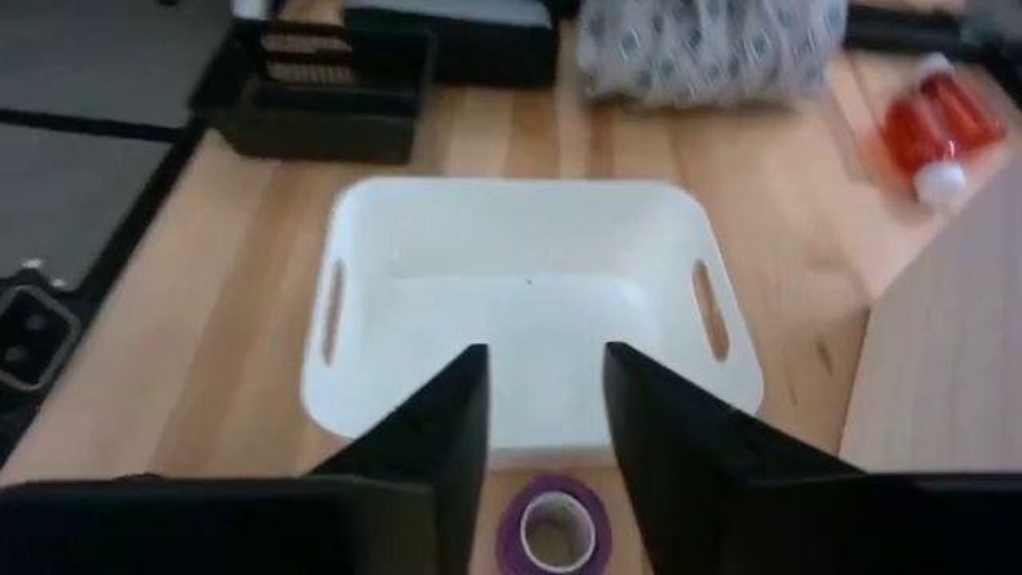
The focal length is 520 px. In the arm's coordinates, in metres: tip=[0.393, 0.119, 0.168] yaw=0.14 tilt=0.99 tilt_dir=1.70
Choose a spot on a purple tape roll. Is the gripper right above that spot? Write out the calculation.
Purple tape roll: at (554, 532)
Spot straight below the gripper: (531, 515)
Error right in the image ≈ 0.012 m
Error up in the image ≈ 0.000 m
Image right, in the arm's axes = (cos(yaw), sin(yaw)) = (cos(0.14), sin(0.14)) = (0.990, 0.140)
Image up, in the arm's axes = (-sin(yaw), cos(yaw)) = (-0.140, 0.990)
Move = error right × image right + error up × image up = 0.012 × (0.990, 0.140) + 0.000 × (-0.140, 0.990) = (0.012, 0.002) m
Target = tip + move = (0.393, 0.119) + (0.012, 0.002) = (0.405, 0.121) m
Distance to move = √(0.012² + 0.002²) = 0.012 m
Lined up (within 0.02 m)? 0.012 < 0.02, so yes
